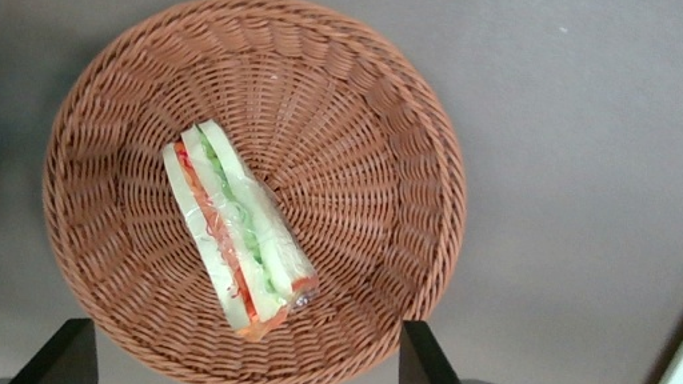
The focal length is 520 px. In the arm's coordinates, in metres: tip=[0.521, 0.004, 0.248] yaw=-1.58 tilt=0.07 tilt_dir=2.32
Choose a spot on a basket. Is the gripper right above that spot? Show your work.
Basket: pixel (335, 122)
Going straight down, the gripper lands at: (287, 166)
Error right in the image ≈ 0.035 m
Error up in the image ≈ 0.033 m
Image right, in the arm's axes = (cos(yaw), sin(yaw)) = (cos(-1.58), sin(-1.58)) = (-0.009, -1.000)
Image up, in the arm's axes = (-sin(yaw), cos(yaw)) = (1.000, -0.009)
Move = error right × image right + error up × image up = 0.035 × (-0.009, -1.000) + 0.033 × (1.000, -0.009) = (0.033, -0.035) m
Goal = tip + move = (0.521, 0.004) + (0.033, -0.035) = (0.554, -0.031) m
Distance to move = √(0.033² + (-0.035)²) = 0.048 m
Lined up (within 0.02 m)? 0.048 ≥ 0.02, so no
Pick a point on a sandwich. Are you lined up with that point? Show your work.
Sandwich: pixel (262, 274)
Going straight down, the gripper lands at: (287, 166)
Error right in the image ≈ -0.011 m
Error up in the image ≈ -0.043 m
Image right, in the arm's axes = (cos(yaw), sin(yaw)) = (cos(-1.58), sin(-1.58)) = (-0.009, -1.000)
Image up, in the arm's axes = (-sin(yaw), cos(yaw)) = (1.000, -0.009)
Move = error right × image right + error up × image up = -0.011 × (-0.009, -1.000) + (-0.043) × (1.000, -0.009) = (-0.043, 0.011) m
Goal = tip + move = (0.521, 0.004) + (-0.043, 0.011) = (0.478, 0.015) m
Distance to move = √((-0.043)² + 0.011²) = 0.044 m
Lined up (within 0.02 m)? 0.044 ≥ 0.02, so no
